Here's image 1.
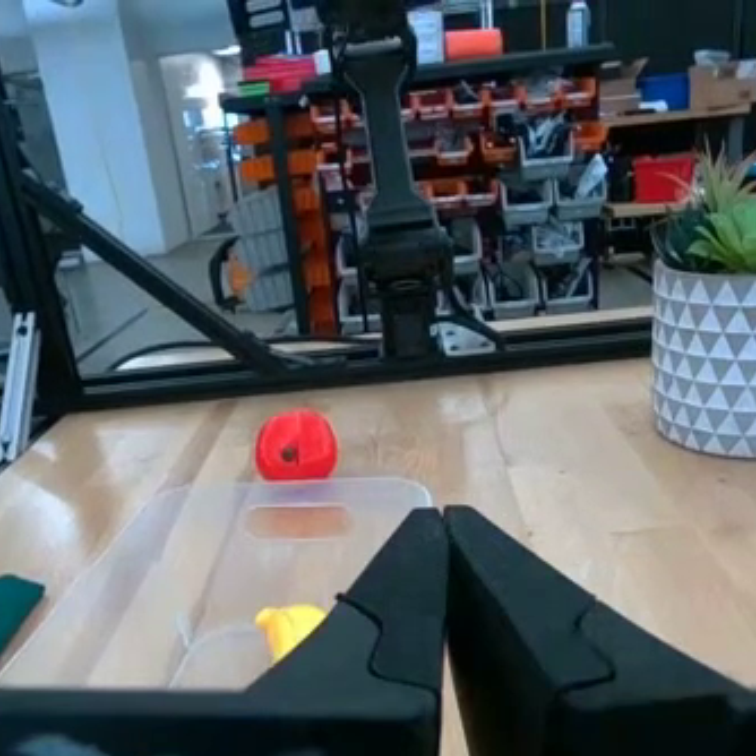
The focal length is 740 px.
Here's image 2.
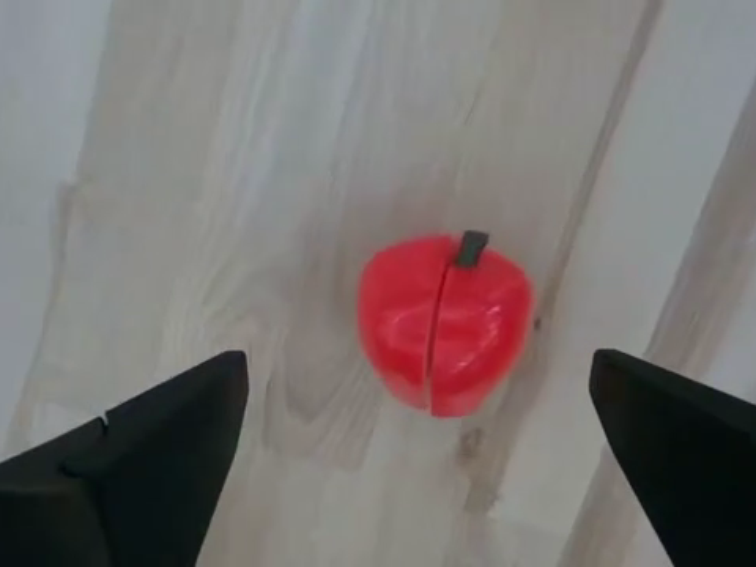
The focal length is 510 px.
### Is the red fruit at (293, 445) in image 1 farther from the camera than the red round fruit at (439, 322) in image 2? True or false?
True

